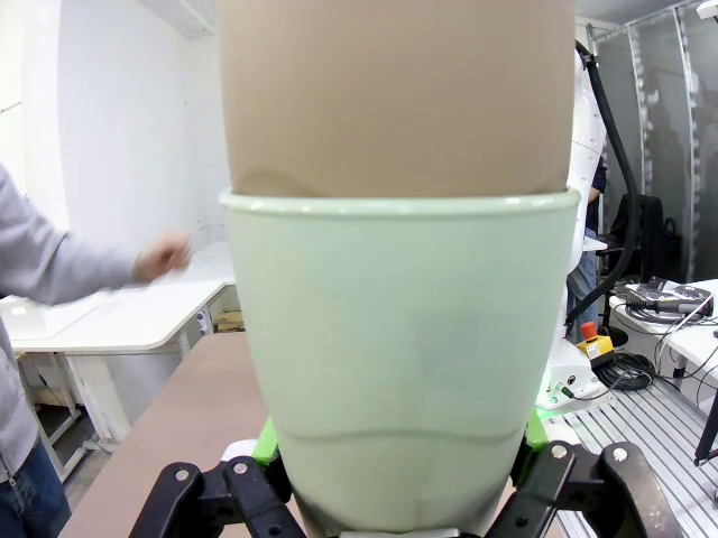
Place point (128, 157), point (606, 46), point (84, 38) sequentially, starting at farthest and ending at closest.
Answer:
point (606, 46)
point (128, 157)
point (84, 38)

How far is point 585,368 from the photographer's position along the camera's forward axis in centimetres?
78.5

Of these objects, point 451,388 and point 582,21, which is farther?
point 582,21

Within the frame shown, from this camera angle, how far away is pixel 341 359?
0.07m

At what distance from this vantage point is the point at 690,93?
7.035ft

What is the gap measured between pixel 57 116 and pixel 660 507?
2.14 m

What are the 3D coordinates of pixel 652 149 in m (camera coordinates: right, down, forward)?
(2.493, -1.099, 2.719)

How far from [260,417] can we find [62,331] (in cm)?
95.2

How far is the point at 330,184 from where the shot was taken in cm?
6.4

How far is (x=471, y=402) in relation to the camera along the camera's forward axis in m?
0.07

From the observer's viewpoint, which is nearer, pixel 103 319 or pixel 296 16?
pixel 296 16

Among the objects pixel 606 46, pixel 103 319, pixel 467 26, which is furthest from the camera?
pixel 606 46

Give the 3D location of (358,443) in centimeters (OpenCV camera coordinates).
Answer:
(0.0, 3.3, 7.7)

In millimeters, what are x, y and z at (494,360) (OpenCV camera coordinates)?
(24, 15, 70)

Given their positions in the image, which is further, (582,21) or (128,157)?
(582,21)

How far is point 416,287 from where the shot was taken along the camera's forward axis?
6.2cm

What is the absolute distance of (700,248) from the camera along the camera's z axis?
2.33 metres

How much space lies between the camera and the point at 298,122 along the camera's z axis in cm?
6.2

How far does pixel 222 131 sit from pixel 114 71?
1320 millimetres

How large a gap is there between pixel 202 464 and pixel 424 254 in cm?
57.1

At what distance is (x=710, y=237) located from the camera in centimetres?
221.5

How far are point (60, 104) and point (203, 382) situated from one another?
64.61 inches

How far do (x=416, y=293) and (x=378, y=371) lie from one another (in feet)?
0.05
